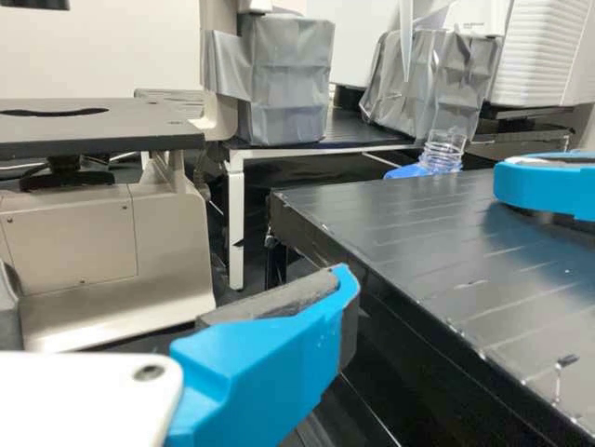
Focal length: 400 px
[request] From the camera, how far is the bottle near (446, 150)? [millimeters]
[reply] 362 mm.
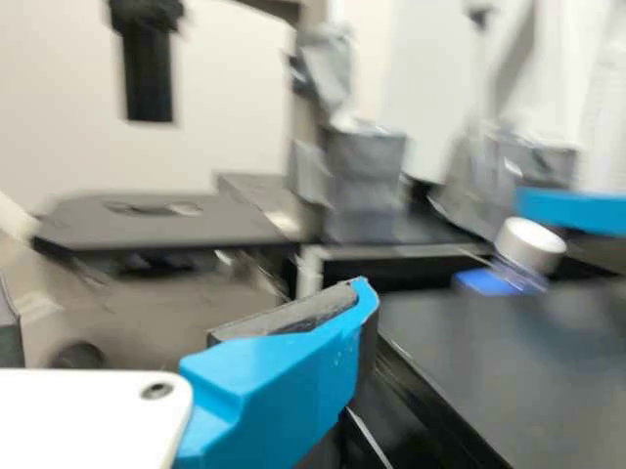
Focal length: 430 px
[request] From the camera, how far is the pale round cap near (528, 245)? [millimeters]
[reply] 371 mm.
